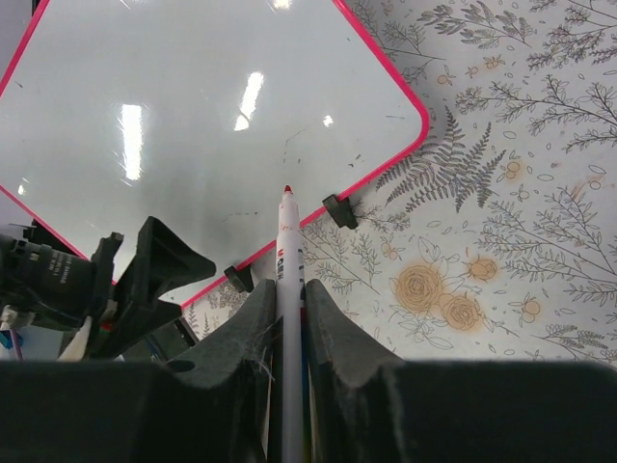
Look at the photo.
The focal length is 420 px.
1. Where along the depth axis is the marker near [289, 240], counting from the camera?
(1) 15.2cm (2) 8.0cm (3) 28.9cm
1
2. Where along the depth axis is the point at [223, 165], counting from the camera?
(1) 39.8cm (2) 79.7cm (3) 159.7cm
1
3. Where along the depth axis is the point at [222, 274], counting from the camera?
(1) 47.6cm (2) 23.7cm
1
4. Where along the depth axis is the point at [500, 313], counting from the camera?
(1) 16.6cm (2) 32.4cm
2
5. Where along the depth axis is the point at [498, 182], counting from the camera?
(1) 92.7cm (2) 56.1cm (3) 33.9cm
3
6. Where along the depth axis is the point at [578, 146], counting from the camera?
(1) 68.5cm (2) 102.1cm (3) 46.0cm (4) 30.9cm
4
